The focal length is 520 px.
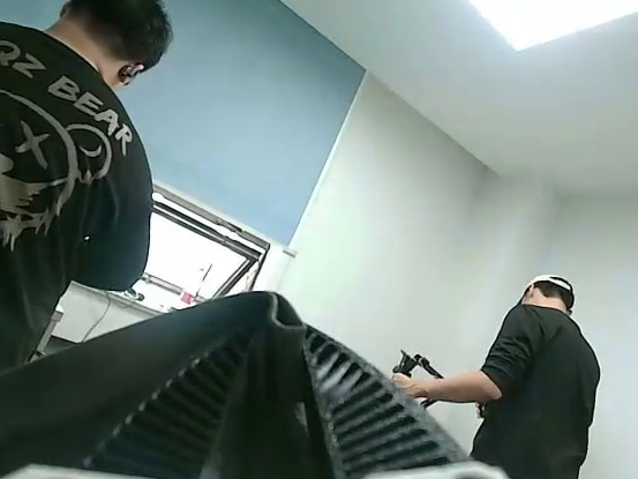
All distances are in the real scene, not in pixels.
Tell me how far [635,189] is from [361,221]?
5.722 ft

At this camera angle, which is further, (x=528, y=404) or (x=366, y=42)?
(x=366, y=42)

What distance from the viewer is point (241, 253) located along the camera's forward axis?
256.5 cm

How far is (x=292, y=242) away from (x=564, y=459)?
5.892ft

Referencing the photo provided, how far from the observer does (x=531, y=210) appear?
355.8cm

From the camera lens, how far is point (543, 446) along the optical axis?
5.483ft

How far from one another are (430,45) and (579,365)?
70.28 inches

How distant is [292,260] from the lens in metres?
3.07

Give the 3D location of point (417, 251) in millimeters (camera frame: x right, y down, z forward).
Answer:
(665, 79, 3533)

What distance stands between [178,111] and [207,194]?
1.436 ft

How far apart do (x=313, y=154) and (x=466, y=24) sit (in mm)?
1046

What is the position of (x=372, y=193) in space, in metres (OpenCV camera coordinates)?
(0.339, -0.294, 3.333)

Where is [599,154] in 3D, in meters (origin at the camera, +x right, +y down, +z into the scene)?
(1.652, -0.502, 3.122)

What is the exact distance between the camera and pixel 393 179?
340.9 cm

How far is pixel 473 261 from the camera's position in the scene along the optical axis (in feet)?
11.98

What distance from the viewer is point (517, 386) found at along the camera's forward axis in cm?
173.9

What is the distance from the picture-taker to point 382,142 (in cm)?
335.3

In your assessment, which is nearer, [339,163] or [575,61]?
[575,61]

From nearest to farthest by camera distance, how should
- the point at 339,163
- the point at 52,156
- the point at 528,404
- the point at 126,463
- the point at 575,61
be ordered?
the point at 126,463
the point at 52,156
the point at 528,404
the point at 575,61
the point at 339,163

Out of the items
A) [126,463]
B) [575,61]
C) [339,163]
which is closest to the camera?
[126,463]

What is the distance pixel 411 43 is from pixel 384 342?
6.018 ft

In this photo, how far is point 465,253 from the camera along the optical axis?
3734 millimetres

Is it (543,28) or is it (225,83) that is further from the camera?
(225,83)
